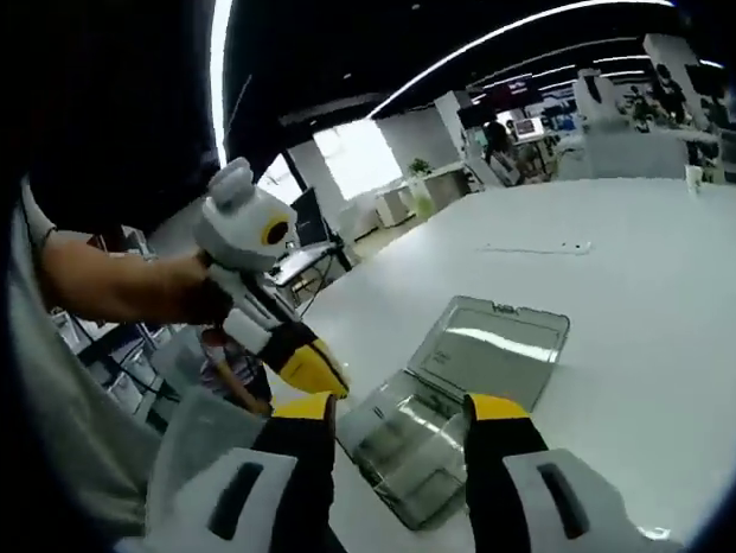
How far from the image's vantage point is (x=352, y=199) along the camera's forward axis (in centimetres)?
460.9

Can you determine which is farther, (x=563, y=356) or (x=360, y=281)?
(x=360, y=281)

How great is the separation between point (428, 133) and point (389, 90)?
5.688 feet

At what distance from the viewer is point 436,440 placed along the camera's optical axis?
7.00 inches

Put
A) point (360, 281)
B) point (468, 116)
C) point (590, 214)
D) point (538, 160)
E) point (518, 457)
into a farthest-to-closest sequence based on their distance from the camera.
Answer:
point (468, 116) > point (538, 160) > point (360, 281) > point (590, 214) > point (518, 457)

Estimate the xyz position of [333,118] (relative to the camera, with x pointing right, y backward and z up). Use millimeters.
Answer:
(-698, -3949, 2930)

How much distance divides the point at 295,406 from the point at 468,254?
59.4cm

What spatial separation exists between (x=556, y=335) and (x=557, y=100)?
5235 millimetres

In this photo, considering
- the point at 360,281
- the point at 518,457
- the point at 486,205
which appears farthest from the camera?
the point at 486,205

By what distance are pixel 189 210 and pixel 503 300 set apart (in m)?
4.501

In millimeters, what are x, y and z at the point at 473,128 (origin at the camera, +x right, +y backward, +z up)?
(1468, -2928, 2161)

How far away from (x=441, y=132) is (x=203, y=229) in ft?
20.487

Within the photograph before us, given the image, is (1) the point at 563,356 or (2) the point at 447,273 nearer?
(1) the point at 563,356

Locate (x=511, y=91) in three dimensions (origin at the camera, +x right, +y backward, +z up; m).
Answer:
(1.467, -1.800, 2.013)

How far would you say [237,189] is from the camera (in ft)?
0.511

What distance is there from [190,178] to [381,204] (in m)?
3.414

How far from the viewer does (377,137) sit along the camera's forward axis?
15.085 feet

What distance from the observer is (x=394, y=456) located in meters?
0.224

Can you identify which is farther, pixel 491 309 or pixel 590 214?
pixel 590 214

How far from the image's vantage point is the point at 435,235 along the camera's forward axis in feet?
2.794

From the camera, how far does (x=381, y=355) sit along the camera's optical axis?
410 mm

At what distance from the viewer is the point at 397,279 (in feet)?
2.184

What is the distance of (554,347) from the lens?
0.593ft
